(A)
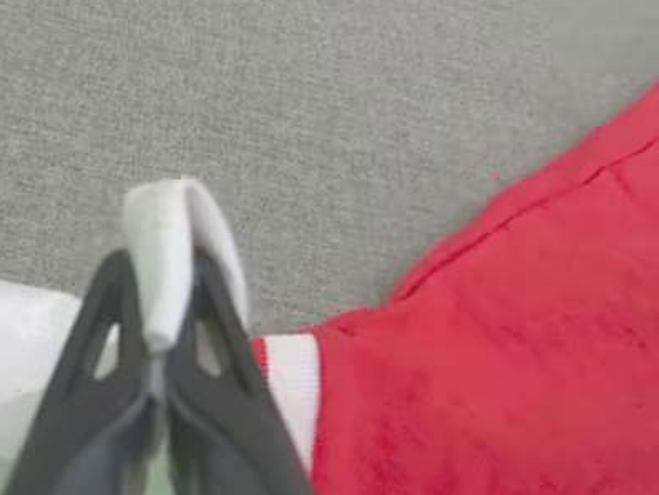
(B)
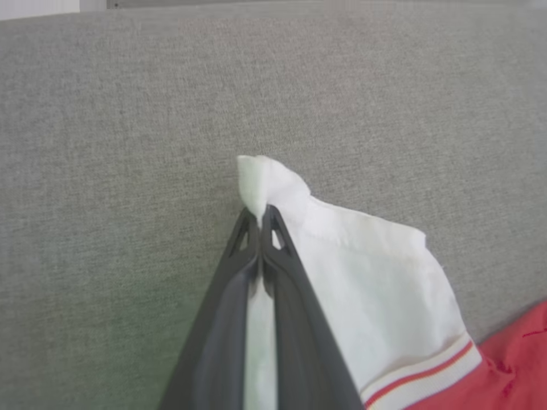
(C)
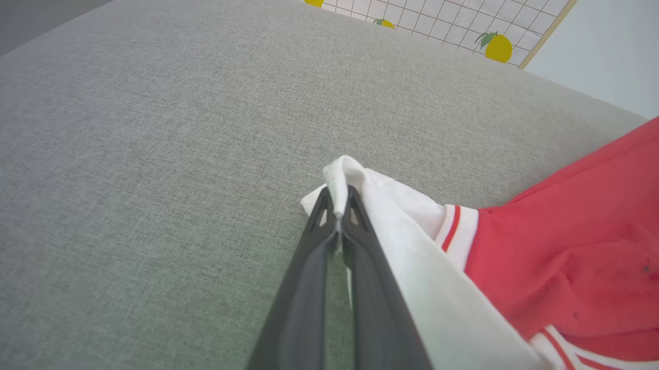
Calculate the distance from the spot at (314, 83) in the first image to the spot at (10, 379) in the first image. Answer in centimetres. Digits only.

13.0

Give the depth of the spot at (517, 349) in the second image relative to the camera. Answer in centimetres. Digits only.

15.2

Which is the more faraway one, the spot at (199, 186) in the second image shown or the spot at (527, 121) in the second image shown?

spot at (527, 121) in the second image shown

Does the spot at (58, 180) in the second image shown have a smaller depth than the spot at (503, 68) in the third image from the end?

yes

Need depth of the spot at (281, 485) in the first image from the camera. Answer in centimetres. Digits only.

7.1

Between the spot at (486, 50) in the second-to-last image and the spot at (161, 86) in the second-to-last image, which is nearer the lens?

spot at (161, 86) in the second-to-last image

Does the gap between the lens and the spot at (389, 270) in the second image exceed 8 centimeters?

yes

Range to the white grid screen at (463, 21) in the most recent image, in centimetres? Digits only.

69.9

